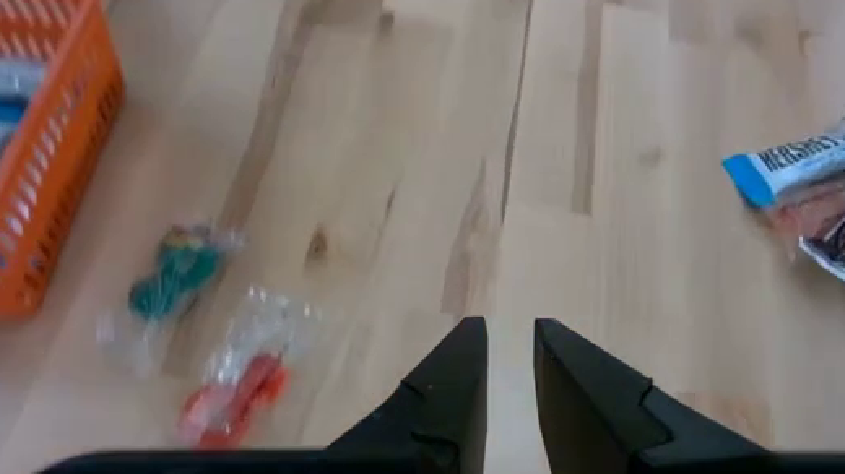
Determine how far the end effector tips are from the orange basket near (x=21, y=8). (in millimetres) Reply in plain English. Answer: The gap is 268 mm.
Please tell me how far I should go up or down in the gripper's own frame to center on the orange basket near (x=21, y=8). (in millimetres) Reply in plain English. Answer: It's 76 mm up.
